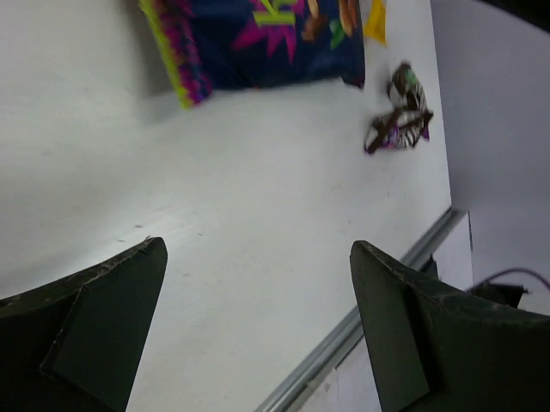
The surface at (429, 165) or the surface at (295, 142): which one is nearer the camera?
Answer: The surface at (295, 142).
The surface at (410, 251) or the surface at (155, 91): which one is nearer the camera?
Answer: The surface at (155, 91).
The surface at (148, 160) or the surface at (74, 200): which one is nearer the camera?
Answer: The surface at (74, 200).
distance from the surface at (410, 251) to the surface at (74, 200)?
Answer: 47.6 centimeters.
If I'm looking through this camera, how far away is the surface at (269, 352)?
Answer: 31.9 centimeters.
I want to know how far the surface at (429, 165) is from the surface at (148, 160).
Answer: 48.5 centimeters.
